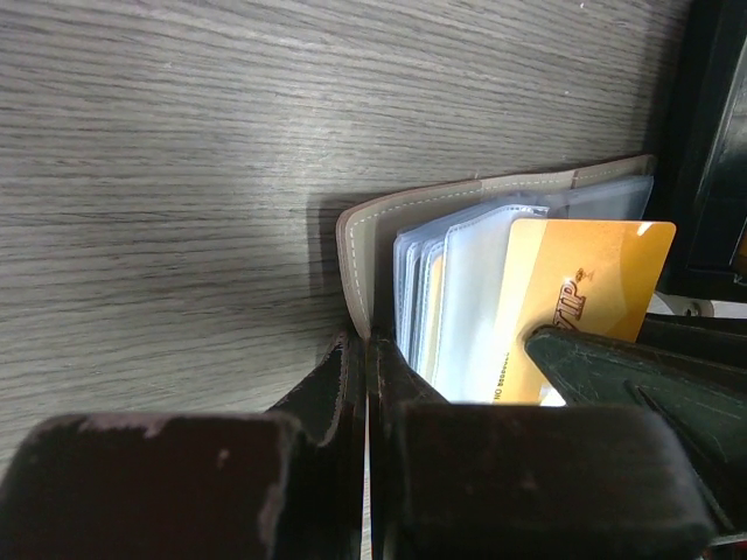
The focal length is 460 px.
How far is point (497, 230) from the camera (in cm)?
14.7
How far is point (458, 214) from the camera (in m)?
0.145
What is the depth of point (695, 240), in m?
0.180
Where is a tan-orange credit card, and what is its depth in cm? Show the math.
Location: (579, 274)
Edge pixels: (499, 310), (645, 314)
Apparent size = sqrt((645 - 499)**2 + (314 - 310)**2) = 146 px
Actual size ~ 5.1 cm
Depth = focal length * actual size / apparent size = 460 * 5.1 / 146 = 16.1 cm
